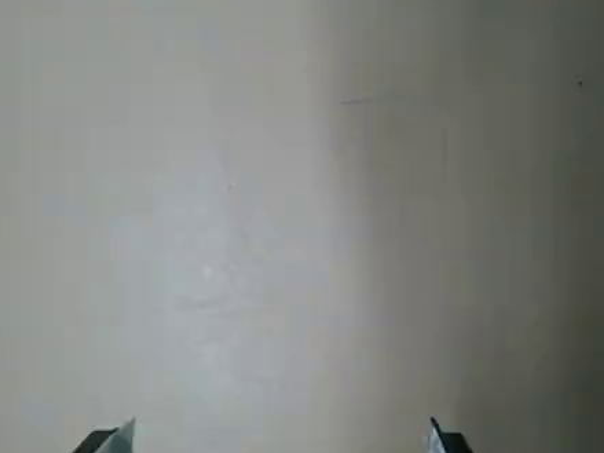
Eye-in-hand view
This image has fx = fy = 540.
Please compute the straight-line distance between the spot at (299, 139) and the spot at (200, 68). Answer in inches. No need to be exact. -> I'd say 4 inches.
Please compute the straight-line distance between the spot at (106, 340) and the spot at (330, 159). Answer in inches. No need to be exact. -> I'd say 11 inches.
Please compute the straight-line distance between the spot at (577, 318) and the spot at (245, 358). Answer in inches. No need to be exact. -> I'd say 12 inches.
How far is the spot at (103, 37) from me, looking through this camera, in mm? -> 452 millimeters or so.
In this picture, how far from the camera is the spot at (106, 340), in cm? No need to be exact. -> About 50 centimeters.
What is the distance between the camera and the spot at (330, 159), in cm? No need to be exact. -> Somewhere near 46 centimeters.
